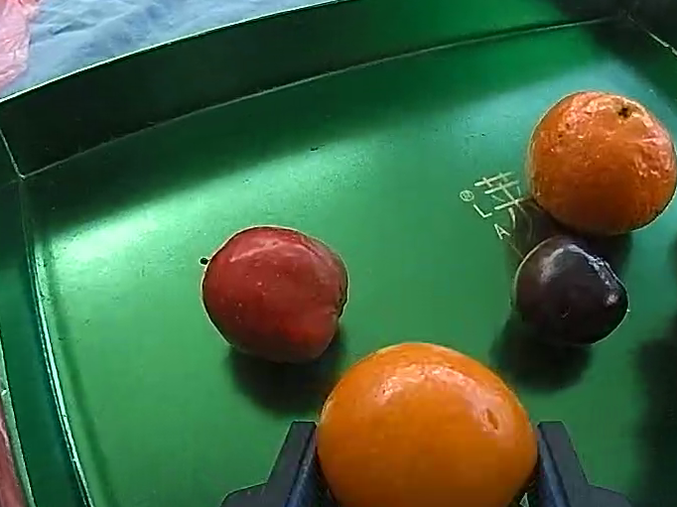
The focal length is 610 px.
For the mandarin seen at (426, 443) versus the red apple seen at (271, 287), the deeper object is the red apple.
